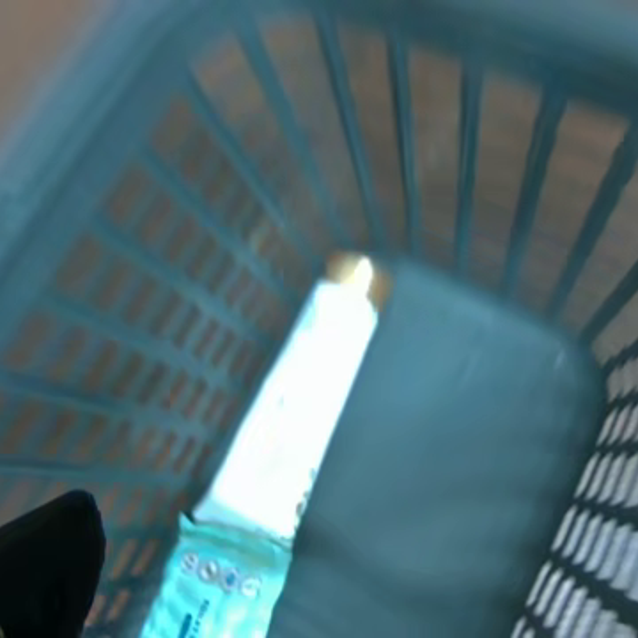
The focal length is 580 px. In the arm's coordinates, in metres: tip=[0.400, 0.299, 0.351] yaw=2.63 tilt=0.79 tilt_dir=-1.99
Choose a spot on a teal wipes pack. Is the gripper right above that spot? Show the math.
Teal wipes pack: pixel (225, 569)
Where the gripper would land: (440, 521)
Offset right in the image ~ -0.148 m
Offset up in the image ~ -0.034 m
Image right, in the arm's axes = (cos(yaw), sin(yaw)) = (cos(2.63), sin(2.63)) = (-0.872, 0.490)
Image up, in the arm's axes = (-sin(yaw), cos(yaw)) = (-0.490, -0.872)
Move = offset right * image right + offset up * image up = -0.148 * (-0.872, 0.490) + (-0.034) * (-0.490, -0.872) = (0.146, -0.043) m
Target = tip + move = (0.400, 0.299) + (0.146, -0.043) = (0.546, 0.256) m
Distance to move = sqrt(0.146**2 + (-0.043)**2) = 0.152 m
Lined up (within 0.02 m)? 0.152 >= 0.02, so no
